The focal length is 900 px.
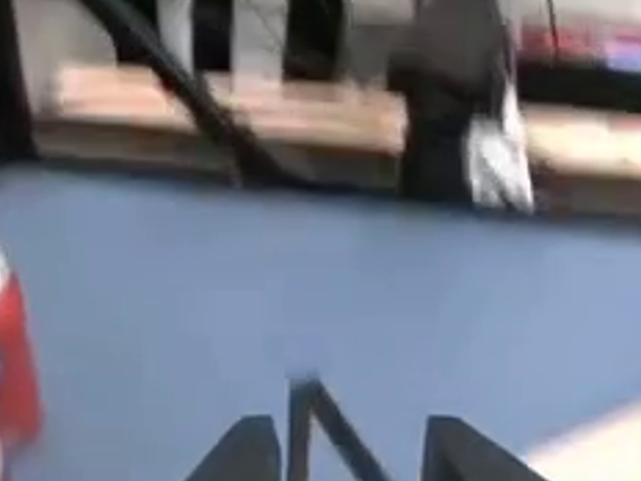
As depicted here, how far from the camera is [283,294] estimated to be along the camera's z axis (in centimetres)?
65.7

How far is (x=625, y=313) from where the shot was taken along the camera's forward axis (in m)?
0.68

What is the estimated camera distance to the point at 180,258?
67.8 centimetres

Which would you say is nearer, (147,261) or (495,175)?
(147,261)

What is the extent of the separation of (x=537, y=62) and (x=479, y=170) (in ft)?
4.12

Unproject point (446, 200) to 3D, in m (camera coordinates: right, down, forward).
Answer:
(0.104, -0.032, 0.759)

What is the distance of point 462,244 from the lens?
729 millimetres

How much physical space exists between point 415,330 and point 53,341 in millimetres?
253

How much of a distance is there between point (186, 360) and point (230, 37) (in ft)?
1.94

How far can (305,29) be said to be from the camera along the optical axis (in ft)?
3.65

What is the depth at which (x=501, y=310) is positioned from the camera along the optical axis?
26.22 inches

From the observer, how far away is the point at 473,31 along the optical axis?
0.70m

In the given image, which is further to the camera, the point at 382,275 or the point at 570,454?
the point at 382,275

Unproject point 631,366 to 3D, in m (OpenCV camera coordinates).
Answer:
(0.217, 0.089, 0.633)

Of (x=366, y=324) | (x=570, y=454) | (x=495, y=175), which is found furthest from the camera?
(x=495, y=175)

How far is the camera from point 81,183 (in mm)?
747

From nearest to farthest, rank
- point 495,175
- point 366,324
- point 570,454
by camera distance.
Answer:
point 570,454 → point 366,324 → point 495,175

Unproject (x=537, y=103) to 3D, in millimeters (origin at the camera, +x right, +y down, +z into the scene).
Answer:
(469, -294, 1996)

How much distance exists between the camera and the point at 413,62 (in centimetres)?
70.5

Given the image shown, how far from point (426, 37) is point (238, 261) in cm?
22.5

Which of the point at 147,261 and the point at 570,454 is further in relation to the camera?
the point at 147,261

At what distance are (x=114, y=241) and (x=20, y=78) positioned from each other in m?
0.15

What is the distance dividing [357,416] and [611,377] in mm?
185
